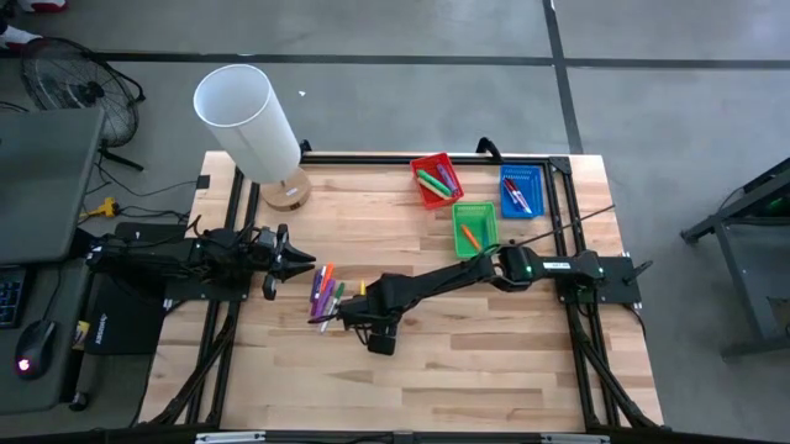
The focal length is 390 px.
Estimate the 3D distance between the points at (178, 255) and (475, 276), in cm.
62.9
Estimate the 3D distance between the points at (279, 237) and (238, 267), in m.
0.115
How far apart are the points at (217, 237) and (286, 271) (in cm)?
16.8
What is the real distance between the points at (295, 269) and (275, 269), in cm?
4.6
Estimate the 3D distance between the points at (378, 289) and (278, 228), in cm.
29.8
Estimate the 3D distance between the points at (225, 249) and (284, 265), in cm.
12.8
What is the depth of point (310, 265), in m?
0.883
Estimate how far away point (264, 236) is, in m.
0.829
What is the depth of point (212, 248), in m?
0.781
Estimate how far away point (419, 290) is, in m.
0.748
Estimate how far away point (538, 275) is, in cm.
77.1
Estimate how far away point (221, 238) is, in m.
0.791
